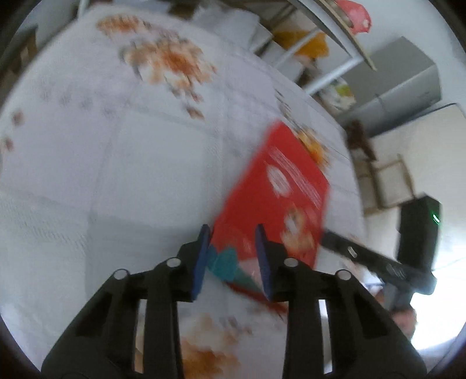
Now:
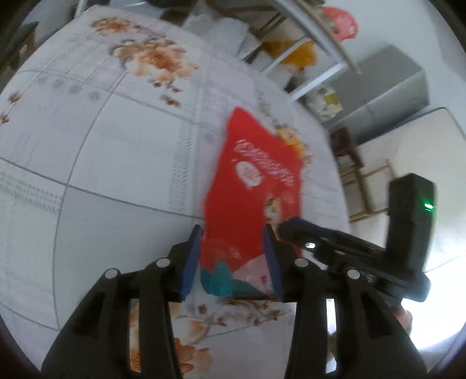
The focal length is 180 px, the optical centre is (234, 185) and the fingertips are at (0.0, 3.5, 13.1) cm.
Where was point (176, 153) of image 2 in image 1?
[203, 170]
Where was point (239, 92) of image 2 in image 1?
[259, 95]
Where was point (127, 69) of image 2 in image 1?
[141, 76]
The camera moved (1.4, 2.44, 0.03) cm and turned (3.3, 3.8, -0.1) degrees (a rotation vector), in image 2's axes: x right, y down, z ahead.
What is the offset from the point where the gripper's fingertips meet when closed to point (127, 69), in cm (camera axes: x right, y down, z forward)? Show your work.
In image 1: (141, 76)
Lens distortion: too large to triangulate
Estimated depth: about 14.2 cm
Right of the camera: about -11.9 cm
Down from the camera: about -13.0 cm
From the fingertips = (right, down, depth) - fingertips = (-11.9, -13.0, 14.2) - (0.0, 3.5, 13.1) = (-11.9, -16.5, 1.1) cm
Between the fingers? no
